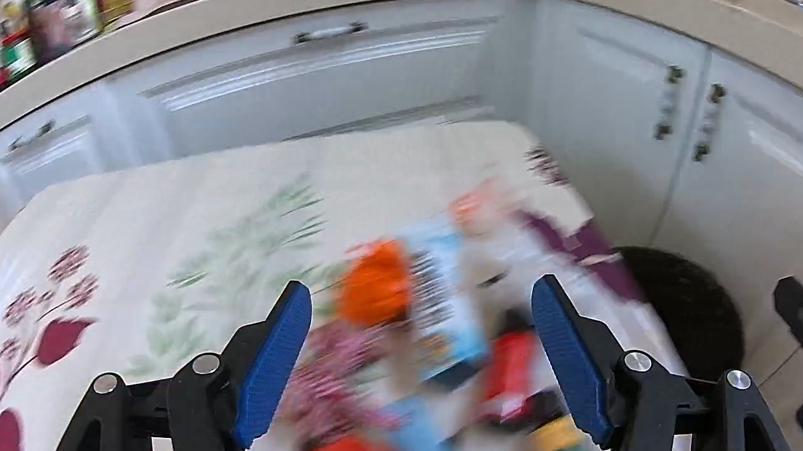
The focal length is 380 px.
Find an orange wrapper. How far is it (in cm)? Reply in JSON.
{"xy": [375, 292], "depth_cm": 20.6}
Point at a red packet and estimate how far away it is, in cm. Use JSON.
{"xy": [509, 372], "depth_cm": 17.1}
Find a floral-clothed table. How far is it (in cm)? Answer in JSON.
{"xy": [123, 245], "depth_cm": 28.7}
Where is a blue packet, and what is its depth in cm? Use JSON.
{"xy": [447, 307], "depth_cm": 19.5}
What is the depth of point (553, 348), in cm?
9.4
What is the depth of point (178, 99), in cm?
53.2
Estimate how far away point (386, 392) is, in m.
0.186
